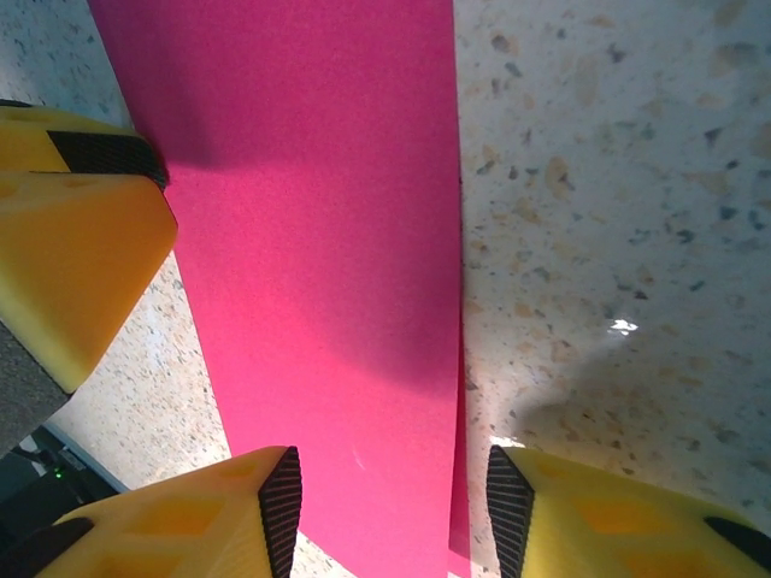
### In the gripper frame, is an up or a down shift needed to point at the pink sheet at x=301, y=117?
Shift up.

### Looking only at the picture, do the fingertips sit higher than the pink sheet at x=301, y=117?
No.

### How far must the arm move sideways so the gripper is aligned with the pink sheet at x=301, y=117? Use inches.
Estimate: 0.7 in left.

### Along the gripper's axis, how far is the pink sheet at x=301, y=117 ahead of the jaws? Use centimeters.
Estimated 2.6 cm.

